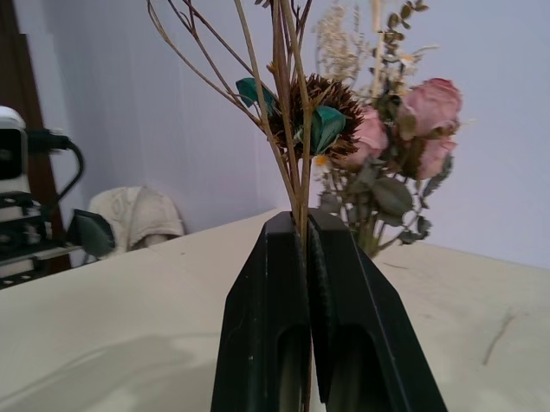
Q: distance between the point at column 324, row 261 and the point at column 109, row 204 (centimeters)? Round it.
Best guess: 123 cm.
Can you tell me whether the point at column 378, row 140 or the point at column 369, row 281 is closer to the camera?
The point at column 369, row 281 sits closer.
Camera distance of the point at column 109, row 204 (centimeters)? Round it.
The point at column 109, row 204 sits about 115 cm away.
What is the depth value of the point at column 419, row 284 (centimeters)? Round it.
Around 55 cm.
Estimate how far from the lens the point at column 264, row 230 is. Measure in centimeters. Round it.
I'd say 8 cm.
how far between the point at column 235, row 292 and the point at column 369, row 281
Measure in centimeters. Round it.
Looks like 3 cm.
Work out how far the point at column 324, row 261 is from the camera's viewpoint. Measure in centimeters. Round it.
The point at column 324, row 261 sits about 7 cm away.
